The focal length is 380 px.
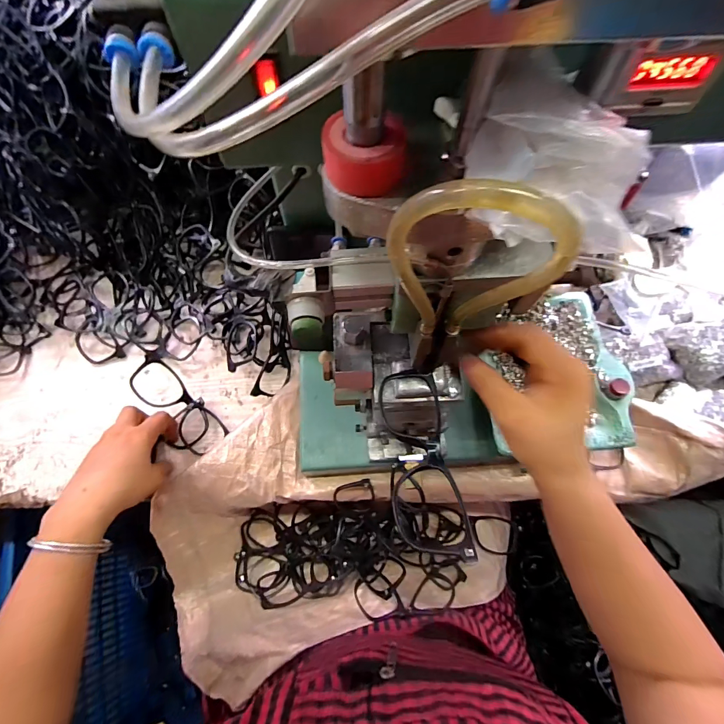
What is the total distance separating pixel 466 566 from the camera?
0.509m

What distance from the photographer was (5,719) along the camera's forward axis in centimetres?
27.0

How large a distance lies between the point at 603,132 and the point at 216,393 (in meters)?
0.477

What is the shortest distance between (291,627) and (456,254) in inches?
18.04

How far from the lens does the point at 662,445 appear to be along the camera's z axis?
0.453 metres

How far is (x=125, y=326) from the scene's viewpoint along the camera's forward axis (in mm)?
505

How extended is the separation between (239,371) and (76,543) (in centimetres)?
24.6

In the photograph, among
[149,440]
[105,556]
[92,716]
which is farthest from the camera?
[105,556]

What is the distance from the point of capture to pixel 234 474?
440 millimetres

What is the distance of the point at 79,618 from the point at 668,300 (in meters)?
0.750

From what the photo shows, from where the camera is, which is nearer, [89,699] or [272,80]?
[272,80]

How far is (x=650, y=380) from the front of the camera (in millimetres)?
472

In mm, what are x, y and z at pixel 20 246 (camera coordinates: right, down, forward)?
(-437, -148, 483)

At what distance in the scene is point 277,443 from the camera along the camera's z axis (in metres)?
0.457

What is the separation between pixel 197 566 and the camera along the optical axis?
0.499 meters

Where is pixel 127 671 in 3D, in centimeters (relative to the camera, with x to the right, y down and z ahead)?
(-58.6, 77.3, 94.6)

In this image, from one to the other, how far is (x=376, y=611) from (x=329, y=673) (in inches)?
6.31

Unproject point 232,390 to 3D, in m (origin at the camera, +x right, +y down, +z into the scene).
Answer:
(-0.171, 0.037, 0.500)

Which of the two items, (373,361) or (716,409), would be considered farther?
(716,409)

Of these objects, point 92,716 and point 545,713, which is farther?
point 92,716

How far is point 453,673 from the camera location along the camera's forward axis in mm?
287

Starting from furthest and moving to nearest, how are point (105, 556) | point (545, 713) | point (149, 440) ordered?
point (105, 556) > point (149, 440) > point (545, 713)

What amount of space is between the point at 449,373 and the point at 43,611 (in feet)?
1.232
